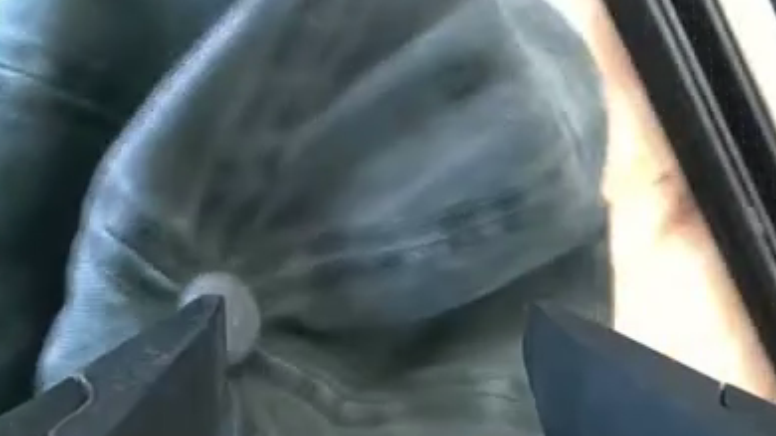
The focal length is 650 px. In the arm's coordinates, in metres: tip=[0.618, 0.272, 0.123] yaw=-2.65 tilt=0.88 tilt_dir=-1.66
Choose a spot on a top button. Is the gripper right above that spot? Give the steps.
Top button: pixel (241, 325)
Spot straight below the gripper: (311, 353)
Offset right in the image ≈ -0.019 m
Offset up in the image ≈ 0.002 m
Image right, in the arm's axes = (cos(yaw), sin(yaw)) = (cos(-2.65), sin(-2.65)) = (-0.882, -0.472)
Image up, in the arm's axes = (-sin(yaw), cos(yaw)) = (0.472, -0.882)
Move = offset right × image right + offset up × image up = -0.019 × (-0.882, -0.472) + 0.002 × (0.472, -0.882) = (0.018, 0.007) m
New position = tip + move = (0.618, 0.272) + (0.018, 0.007) = (0.636, 0.279) m
Distance to move = √(0.018² + 0.007²) = 0.019 m
Lined up (within 0.02 m)? 0.019 < 0.02, so yes
